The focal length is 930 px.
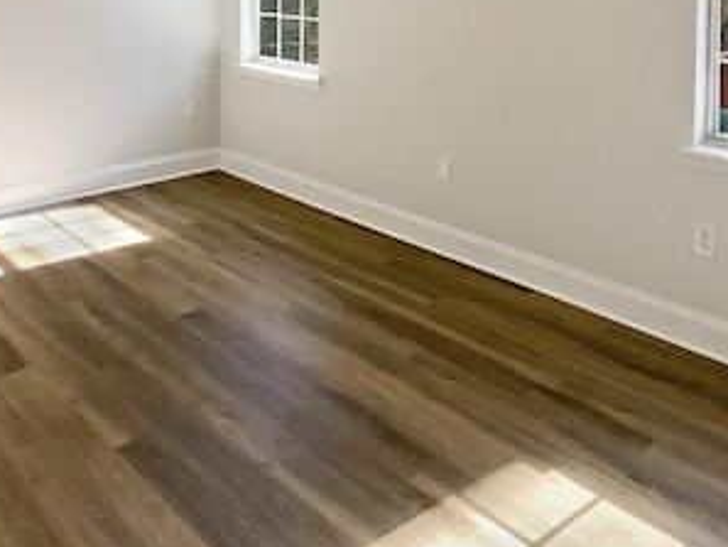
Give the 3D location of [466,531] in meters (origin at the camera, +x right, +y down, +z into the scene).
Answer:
(0.28, 0.71, 2.56)

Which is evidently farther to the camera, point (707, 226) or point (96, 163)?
point (96, 163)

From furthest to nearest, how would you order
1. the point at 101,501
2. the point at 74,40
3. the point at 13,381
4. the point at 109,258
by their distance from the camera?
the point at 74,40 → the point at 109,258 → the point at 13,381 → the point at 101,501

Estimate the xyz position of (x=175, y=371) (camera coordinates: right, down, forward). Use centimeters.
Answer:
(-72, 38, 349)

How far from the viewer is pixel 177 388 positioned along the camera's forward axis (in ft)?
11.0

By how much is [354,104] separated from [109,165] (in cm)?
173

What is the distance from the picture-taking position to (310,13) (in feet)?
19.1

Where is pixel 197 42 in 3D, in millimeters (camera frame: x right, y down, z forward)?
(-1123, -1523, 6302)

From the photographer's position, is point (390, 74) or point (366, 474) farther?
point (390, 74)

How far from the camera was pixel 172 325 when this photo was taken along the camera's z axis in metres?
3.93

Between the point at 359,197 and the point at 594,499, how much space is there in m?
2.98

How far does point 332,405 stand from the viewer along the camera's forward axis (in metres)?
3.26

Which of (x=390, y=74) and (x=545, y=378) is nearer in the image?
(x=545, y=378)

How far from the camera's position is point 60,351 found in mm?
3623

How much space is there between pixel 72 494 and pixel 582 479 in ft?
5.02

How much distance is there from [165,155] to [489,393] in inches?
143

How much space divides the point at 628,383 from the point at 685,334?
0.49 metres

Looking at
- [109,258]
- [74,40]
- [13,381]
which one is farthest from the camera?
[74,40]

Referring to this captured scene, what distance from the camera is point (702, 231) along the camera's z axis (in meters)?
3.76

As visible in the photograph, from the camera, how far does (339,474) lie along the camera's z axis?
282 cm

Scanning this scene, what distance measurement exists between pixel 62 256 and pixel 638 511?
3.24 m

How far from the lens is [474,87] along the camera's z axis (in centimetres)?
460

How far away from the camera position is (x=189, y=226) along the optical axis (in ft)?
17.4
